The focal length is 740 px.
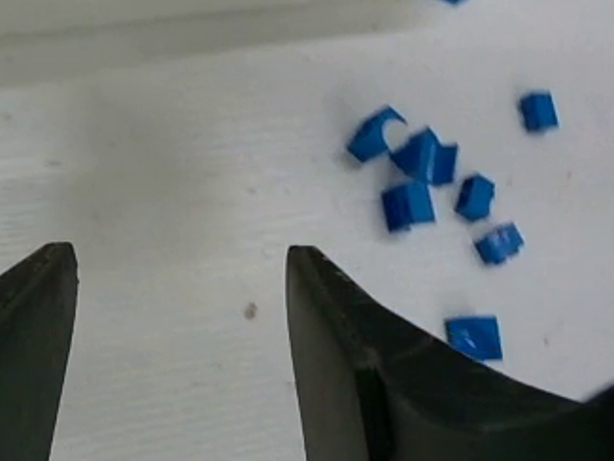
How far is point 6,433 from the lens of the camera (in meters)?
0.097

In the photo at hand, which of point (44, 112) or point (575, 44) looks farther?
point (575, 44)

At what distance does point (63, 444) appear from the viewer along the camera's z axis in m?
0.205

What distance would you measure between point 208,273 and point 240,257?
13 mm

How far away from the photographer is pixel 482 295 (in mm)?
288

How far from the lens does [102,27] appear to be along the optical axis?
9.35 inches

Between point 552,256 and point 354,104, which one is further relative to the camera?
point 552,256

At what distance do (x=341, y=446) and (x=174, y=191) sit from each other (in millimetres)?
158

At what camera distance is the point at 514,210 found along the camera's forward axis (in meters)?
0.306

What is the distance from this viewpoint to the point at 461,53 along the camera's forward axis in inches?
12.32

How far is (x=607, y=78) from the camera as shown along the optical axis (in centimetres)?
35.3

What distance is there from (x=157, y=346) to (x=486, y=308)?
0.423 feet

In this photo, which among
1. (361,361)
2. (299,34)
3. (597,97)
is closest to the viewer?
(361,361)

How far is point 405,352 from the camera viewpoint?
0.093 m

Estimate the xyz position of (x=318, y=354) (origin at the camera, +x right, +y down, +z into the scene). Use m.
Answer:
(0.001, 0.018, 0.110)

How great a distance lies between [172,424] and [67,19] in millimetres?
128

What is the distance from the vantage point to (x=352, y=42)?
0.287 m

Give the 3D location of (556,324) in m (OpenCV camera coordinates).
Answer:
(0.096, 0.036, 0.303)

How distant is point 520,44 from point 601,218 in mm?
82

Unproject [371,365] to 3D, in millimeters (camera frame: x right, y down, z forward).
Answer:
(7, 15, 88)

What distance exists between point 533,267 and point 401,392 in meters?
0.240

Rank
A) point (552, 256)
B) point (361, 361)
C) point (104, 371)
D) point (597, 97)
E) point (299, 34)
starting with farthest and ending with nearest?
point (597, 97)
point (552, 256)
point (299, 34)
point (104, 371)
point (361, 361)

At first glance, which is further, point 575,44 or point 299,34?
point 575,44
